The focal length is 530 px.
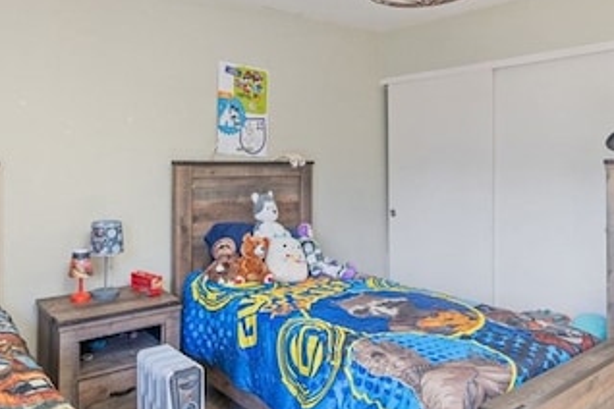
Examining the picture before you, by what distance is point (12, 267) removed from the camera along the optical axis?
2.60m

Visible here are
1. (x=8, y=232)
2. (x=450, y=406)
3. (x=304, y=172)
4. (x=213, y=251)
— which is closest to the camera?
(x=450, y=406)

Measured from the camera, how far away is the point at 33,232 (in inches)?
105

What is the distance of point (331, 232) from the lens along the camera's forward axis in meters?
4.06

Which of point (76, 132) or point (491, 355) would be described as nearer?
point (491, 355)

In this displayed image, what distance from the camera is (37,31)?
2603 mm

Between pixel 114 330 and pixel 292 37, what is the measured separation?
2.29m

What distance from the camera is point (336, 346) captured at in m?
2.08

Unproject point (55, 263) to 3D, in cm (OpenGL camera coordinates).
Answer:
(-132, -30, -273)

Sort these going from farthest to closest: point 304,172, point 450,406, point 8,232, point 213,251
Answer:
point 304,172 → point 213,251 → point 8,232 → point 450,406

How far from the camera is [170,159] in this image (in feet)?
10.3

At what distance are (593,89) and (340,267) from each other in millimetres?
1824

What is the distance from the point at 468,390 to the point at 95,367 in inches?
67.4

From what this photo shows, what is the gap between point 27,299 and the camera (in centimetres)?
266

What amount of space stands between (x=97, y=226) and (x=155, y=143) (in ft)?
2.09

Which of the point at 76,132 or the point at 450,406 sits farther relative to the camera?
the point at 76,132

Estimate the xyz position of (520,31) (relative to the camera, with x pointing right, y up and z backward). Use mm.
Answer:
(1368, 1125, -3482)

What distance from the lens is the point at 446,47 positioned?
3.89m

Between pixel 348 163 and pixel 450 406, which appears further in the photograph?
pixel 348 163

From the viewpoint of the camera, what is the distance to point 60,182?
273 centimetres

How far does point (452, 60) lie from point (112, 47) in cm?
235

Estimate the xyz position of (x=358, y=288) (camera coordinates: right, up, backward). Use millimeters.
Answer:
(257, -430, -2833)

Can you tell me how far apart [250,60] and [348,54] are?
3.12 feet
